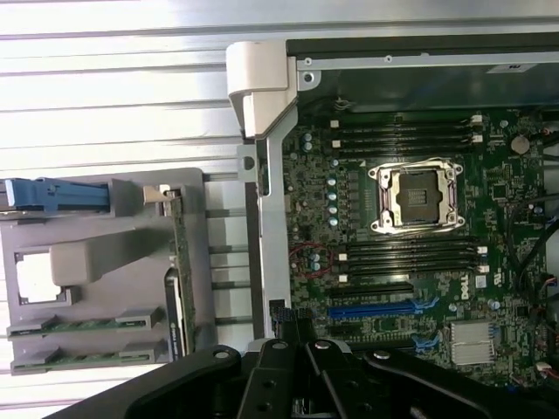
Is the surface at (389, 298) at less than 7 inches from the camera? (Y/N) N
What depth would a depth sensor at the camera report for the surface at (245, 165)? Somewhere near 8.9 inches.
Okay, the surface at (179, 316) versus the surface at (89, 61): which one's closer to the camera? Closer: the surface at (179, 316)
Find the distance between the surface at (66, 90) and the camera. The surface at (66, 90) sits about 14.5 inches away.
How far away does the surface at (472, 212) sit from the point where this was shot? 14.5 inches from the camera.
